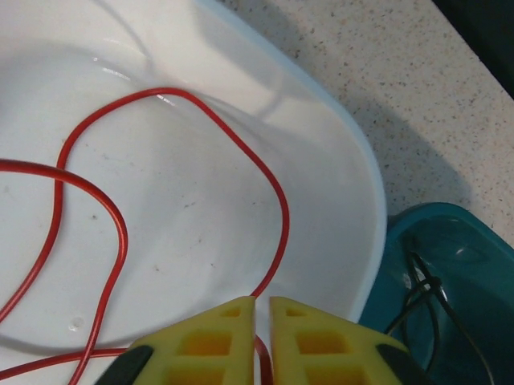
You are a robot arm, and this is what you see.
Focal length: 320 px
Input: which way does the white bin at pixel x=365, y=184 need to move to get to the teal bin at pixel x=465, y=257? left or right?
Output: right
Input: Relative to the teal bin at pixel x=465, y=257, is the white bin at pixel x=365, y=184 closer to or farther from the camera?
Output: closer
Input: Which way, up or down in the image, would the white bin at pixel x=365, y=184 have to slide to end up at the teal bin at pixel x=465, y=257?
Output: down
